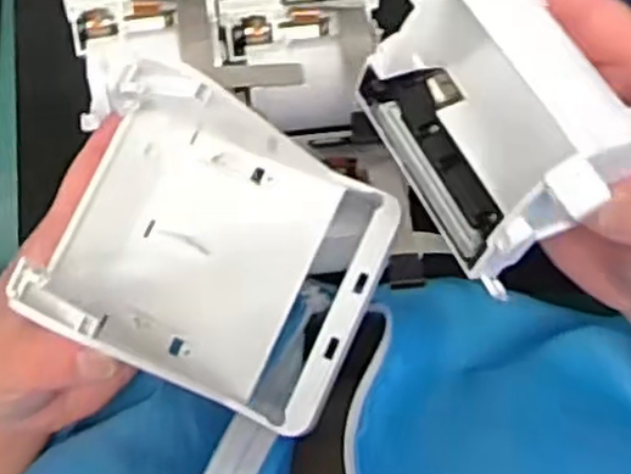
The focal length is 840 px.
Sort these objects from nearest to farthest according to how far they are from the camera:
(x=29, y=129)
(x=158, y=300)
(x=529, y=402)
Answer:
(x=158, y=300), (x=529, y=402), (x=29, y=129)

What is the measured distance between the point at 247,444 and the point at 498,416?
4.14 inches

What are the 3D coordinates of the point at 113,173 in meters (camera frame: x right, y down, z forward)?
(-0.075, -0.024, 0.306)

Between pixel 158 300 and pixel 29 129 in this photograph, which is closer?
pixel 158 300

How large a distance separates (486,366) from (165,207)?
14.8 centimetres

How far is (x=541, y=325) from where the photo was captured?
0.389 metres

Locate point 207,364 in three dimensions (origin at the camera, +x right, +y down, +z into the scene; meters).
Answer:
(-0.039, 0.045, 0.300)

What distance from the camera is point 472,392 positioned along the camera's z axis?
350 mm

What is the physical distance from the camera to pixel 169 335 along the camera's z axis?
0.999 ft

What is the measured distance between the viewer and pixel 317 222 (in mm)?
307

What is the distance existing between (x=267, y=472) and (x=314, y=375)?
3.7 centimetres

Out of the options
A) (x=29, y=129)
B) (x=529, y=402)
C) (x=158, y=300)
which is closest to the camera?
(x=158, y=300)

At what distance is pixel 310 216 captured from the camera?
30.8 cm

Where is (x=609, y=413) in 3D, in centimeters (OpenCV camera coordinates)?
(11.4, 6.9, 35.8)

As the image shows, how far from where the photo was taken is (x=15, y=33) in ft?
1.383

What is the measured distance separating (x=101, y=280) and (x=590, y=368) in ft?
0.677

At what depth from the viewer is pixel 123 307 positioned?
305mm

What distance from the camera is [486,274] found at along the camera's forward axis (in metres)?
0.253

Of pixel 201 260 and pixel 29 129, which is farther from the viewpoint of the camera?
pixel 29 129

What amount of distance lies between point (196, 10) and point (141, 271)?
0.146 m

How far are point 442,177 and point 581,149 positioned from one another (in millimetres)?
55

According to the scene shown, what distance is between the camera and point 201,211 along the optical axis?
31.4 centimetres
